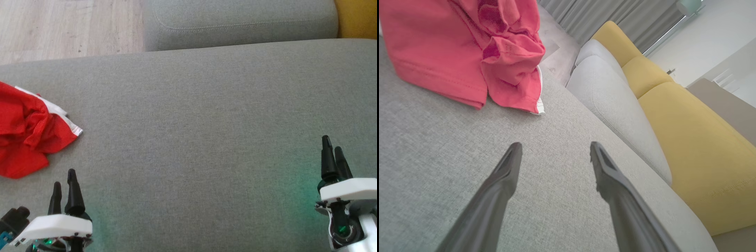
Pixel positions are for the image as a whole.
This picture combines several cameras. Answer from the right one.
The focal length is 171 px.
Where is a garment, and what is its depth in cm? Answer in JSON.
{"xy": [471, 45], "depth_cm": 17.1}
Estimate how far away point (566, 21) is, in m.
3.185
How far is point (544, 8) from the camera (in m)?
3.114
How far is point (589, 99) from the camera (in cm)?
66.3
